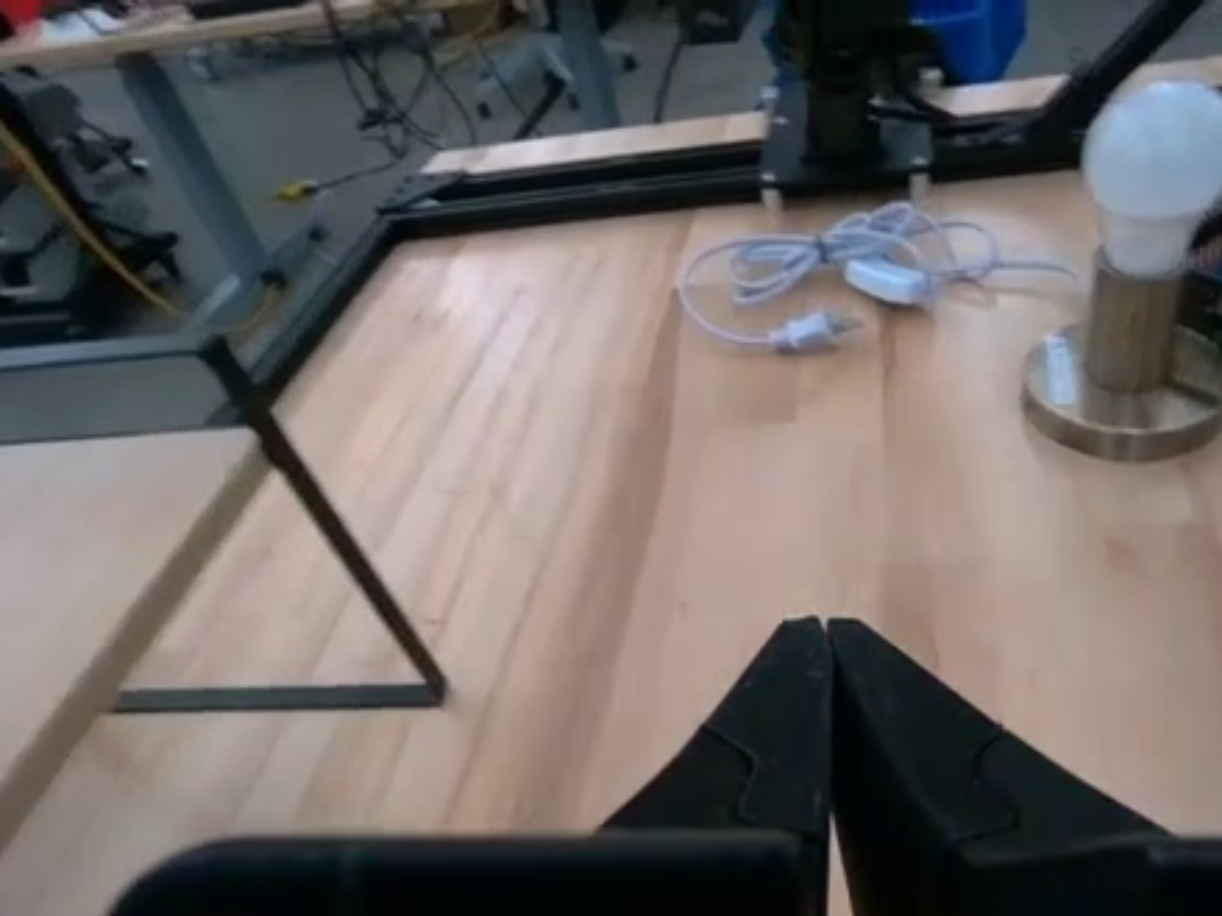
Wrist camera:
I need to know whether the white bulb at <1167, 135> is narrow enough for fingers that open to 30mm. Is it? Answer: No.
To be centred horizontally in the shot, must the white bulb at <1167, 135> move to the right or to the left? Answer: Left.
